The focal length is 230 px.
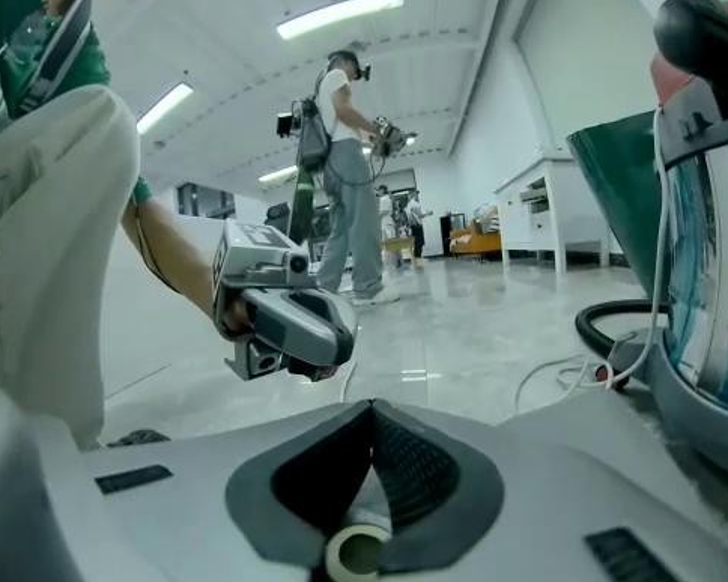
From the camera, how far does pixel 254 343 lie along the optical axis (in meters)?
0.207

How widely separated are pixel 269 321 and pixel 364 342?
496 millimetres

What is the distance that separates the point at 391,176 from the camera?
494.3cm

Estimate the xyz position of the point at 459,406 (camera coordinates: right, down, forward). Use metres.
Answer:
(0.139, 0.172, 0.303)

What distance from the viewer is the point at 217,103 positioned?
2.329 meters

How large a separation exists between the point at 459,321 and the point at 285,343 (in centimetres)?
62.2

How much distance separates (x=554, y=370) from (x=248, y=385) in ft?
1.983

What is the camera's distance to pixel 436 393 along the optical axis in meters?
0.348

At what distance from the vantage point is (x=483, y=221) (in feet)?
7.453

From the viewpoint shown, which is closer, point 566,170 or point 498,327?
point 498,327

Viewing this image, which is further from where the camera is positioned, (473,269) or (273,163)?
(273,163)

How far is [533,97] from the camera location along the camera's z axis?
1.448 metres

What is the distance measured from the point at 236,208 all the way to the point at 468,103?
5.506m

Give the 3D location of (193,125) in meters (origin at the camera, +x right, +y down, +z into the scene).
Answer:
(-2.627, -2.487, 2.603)

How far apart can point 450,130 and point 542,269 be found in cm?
382.7

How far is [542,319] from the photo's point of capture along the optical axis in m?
0.541

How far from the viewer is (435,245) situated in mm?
4815

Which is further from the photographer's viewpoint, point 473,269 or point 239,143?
point 239,143

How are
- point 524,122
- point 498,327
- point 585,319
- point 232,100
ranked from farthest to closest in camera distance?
point 232,100 > point 524,122 > point 498,327 > point 585,319

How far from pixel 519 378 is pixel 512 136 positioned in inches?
112.12

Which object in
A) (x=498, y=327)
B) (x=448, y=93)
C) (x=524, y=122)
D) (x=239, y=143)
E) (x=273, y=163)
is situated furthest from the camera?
(x=273, y=163)

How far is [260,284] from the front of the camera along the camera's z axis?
0.652 ft

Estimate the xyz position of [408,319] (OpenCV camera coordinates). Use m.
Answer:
(0.154, 0.101, 0.789)
